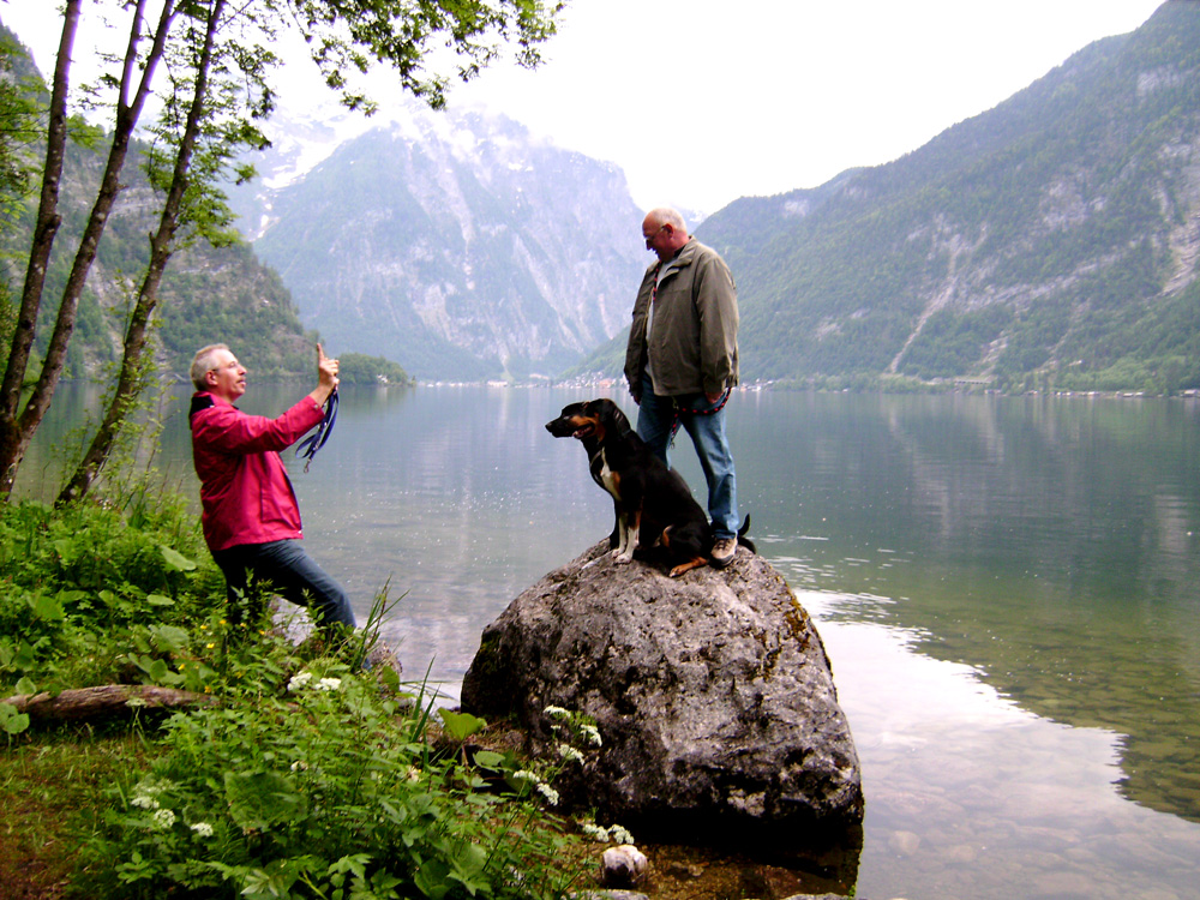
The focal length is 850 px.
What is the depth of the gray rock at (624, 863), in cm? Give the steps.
Edges: (601, 866), (647, 866)
Physical size ≈ 26.7 cm
Apparent size = 647 - 601 = 46 px
Distance = focal length × physical size / apparent size = 850 × 26.7 / 46 = 493.4 cm
